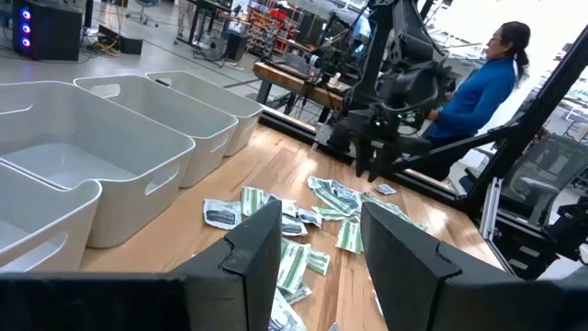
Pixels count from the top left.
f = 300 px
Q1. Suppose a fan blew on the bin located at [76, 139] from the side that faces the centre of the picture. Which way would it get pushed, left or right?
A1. Left

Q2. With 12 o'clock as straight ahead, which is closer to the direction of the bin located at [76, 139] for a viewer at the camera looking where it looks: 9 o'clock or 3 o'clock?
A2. 9 o'clock

